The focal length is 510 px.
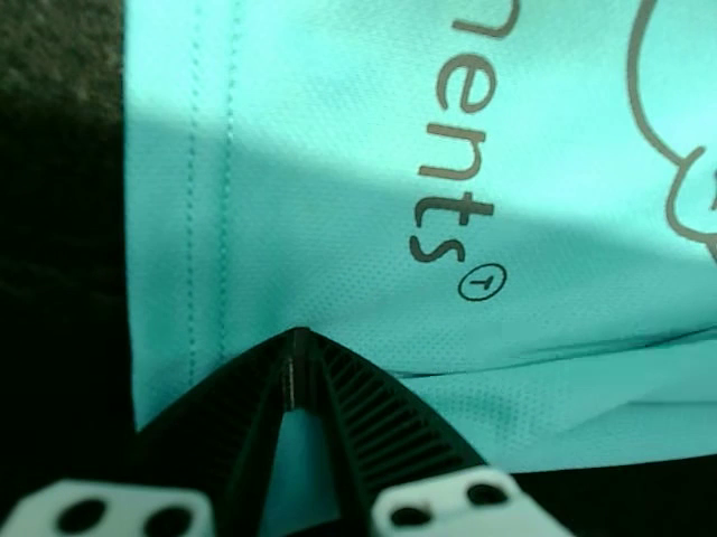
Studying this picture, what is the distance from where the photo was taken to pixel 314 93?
113 mm

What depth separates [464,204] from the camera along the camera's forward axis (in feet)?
0.421

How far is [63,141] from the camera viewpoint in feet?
0.365

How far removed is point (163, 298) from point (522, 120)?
9.7 centimetres

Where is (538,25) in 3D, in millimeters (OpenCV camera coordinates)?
(44, -54, 118)

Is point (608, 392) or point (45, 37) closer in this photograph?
point (45, 37)

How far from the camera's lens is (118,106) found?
11.0 centimetres

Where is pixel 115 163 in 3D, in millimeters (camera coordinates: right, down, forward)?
(-51, -21, 113)

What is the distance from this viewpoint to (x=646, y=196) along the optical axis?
0.138 metres

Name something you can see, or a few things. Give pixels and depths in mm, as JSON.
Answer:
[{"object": "turquoise cloth shirt", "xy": [336, 224], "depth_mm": 123}]

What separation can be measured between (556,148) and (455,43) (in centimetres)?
3.8

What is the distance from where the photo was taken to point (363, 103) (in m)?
0.116

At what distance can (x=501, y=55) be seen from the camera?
11.9 centimetres

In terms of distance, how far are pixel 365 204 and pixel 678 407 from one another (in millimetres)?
123

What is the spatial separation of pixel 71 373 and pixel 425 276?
9.3 centimetres

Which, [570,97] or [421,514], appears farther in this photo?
[570,97]

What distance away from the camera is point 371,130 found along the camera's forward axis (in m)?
0.118

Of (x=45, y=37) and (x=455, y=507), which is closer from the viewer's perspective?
(x=455, y=507)
